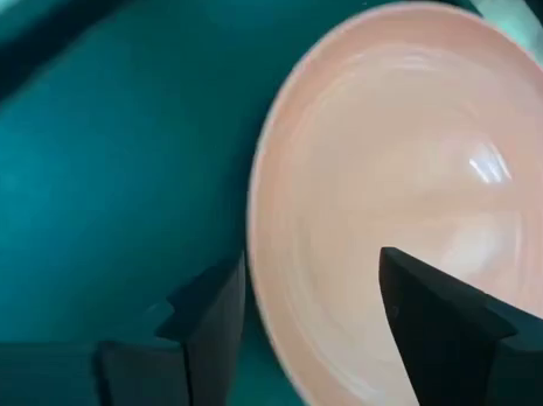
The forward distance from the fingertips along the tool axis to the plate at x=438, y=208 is 4 inches.
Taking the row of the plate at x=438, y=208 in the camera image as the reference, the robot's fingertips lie below it.
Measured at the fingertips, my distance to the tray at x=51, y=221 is 5 inches.
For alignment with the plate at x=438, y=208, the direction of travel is right.
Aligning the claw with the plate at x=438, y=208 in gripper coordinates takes 3 inches to the right and 1 inch down.
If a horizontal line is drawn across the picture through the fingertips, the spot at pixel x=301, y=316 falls below it.
